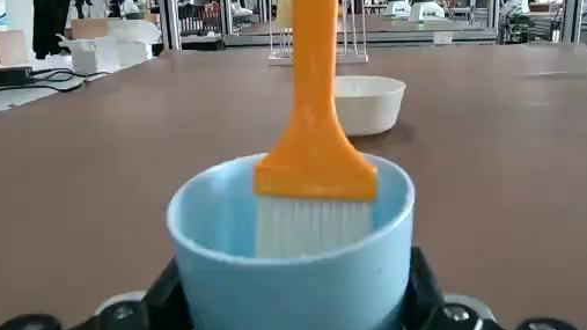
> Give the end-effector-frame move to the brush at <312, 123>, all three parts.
right by 0.004 m, up by 0.052 m, back by 0.020 m
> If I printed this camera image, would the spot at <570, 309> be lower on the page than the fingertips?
yes
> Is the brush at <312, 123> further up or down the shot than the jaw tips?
up
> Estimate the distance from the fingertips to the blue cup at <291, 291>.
0.056 m
